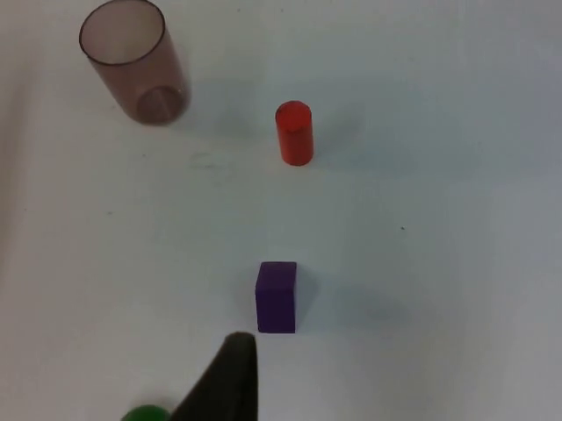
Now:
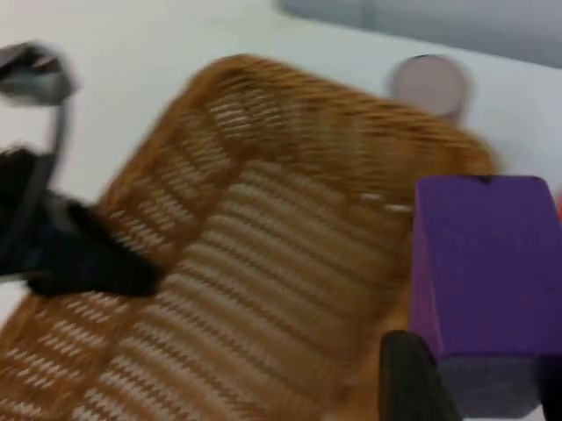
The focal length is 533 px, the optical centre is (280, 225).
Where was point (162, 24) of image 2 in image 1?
out of view
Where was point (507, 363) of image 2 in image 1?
on the gripper
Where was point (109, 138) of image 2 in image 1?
out of view
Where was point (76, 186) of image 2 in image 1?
out of view
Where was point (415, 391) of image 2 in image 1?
on the gripper
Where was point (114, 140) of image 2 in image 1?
out of view
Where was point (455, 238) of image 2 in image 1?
moved
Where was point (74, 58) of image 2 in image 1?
out of view
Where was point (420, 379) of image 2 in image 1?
on the gripper
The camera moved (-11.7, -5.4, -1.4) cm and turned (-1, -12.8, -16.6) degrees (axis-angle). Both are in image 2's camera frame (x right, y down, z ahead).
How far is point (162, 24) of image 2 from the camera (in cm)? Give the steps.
Same point in image 1: out of view, so can't triangulate
Estimated depth ≈ 68.2 cm
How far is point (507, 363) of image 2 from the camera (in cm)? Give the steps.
Same point in image 1: it moves with the camera, so can't triangulate
Estimated depth ≈ 9.6 cm
